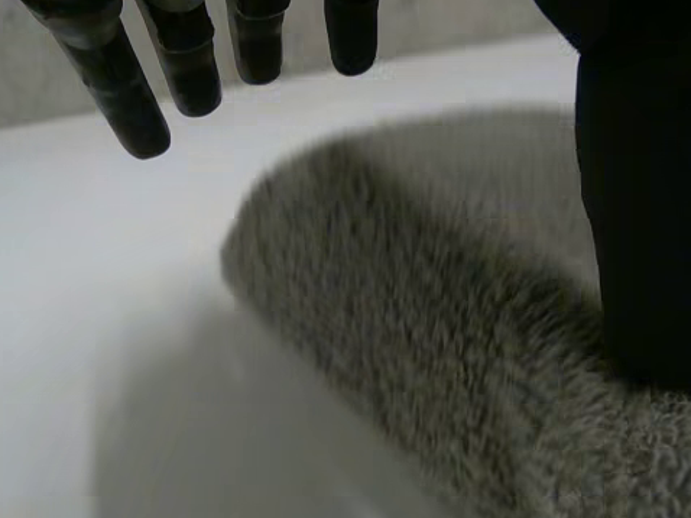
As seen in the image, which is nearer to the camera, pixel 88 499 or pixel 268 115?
pixel 88 499

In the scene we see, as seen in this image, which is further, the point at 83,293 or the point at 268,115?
the point at 268,115

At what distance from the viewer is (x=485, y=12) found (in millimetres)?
733

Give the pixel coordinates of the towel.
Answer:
(445,361)

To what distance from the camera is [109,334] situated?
0.964ft

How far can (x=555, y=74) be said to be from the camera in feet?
2.04

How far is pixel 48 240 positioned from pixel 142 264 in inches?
3.06

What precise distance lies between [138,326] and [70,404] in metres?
0.05

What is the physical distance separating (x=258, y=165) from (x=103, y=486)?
11.60 inches

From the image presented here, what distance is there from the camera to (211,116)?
1.892 feet

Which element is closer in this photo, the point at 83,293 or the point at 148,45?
the point at 83,293

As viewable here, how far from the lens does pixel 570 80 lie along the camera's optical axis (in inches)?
23.84

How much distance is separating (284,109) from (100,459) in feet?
1.38

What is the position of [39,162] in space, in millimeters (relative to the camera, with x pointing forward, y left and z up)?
(504, 262, 82)

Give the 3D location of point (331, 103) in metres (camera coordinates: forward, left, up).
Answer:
(0.586, 0.013, 0.157)

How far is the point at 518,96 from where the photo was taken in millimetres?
573

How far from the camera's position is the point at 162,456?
23.5 centimetres

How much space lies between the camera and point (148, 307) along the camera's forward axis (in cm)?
31.0
